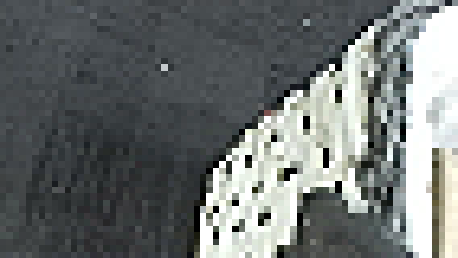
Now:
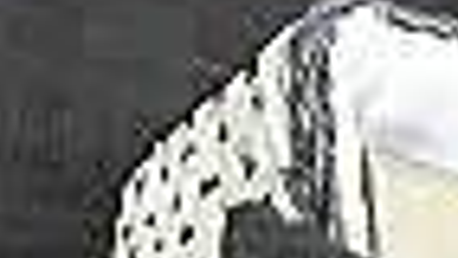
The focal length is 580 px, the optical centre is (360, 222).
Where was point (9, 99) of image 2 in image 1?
[67, 140]
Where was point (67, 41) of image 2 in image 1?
[135, 80]
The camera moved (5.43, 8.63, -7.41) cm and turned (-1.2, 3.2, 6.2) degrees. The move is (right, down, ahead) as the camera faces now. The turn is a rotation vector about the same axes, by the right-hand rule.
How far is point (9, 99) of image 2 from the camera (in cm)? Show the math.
Match in image 1: (67, 140)
Lens distortion: small
Without the rotation = (67, 140) rotated by (1.2, -3.2, -6.2) degrees = (16, 160)
Parallax in y = 160 - 99 = 61 px
Pixels from centre = 160 - 222 = -62 px
Depth = (focal length * move down - pixels from centre * move ahead) / parallax = (580 * 8.63 - (-62) * (-7.41)) / 61 = (5005.4 - 459.42) / 61 = 4545.98 / 61 = 74.5 cm
